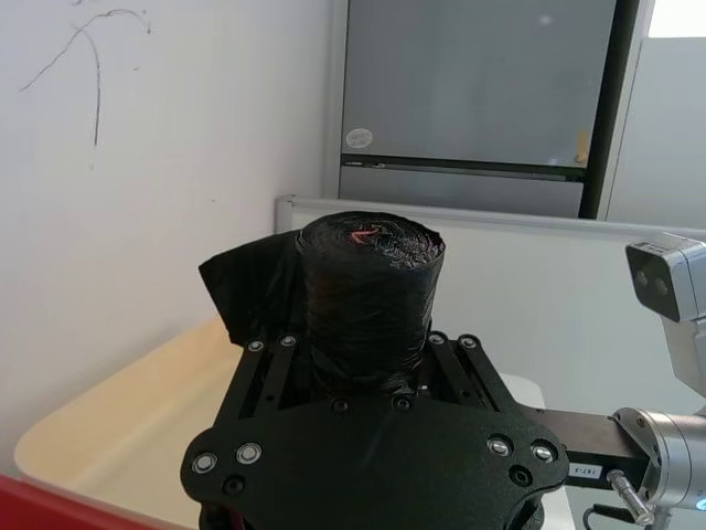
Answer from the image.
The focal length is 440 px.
Give me the depth of the spot at <265, 116>. Measure in cm. 82.9 centimetres
How far into the scene is the spot at <388, 464>, counting from the camera? Measure in cm. 10.7 centimetres
Give an estimate of the distance between the spot at <388, 464> and the spot at <265, 116>. Measure in cm. 81.6 centimetres
